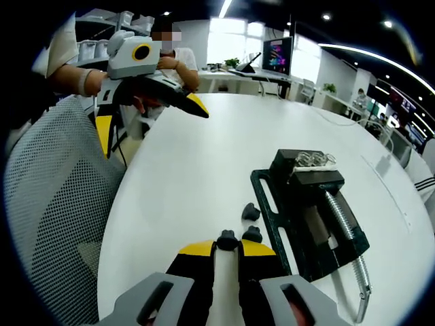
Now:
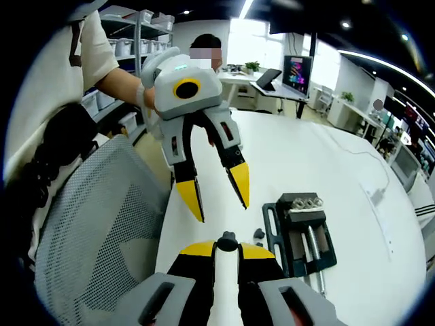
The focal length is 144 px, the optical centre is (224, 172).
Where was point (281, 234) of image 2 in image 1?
[284, 210]
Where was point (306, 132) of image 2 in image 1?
[291, 109]
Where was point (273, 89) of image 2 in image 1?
[253, 72]
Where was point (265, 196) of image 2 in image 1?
[253, 166]
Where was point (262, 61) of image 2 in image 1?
[241, 58]
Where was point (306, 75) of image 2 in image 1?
[287, 55]
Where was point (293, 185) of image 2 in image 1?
hidden
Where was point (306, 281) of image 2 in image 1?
[333, 277]
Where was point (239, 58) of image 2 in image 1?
[219, 57]
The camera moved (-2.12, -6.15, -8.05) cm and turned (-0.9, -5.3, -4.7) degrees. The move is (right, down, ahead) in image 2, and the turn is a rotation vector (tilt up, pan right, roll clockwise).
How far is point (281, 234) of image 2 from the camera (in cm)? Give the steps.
Match in image 1: (284, 210)
Lens distortion: too large to triangulate
Estimated depth ≈ 22.1 cm
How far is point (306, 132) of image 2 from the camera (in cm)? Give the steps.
Match in image 1: (291, 109)
Lens distortion: too large to triangulate
Estimated depth ≈ 53.9 cm
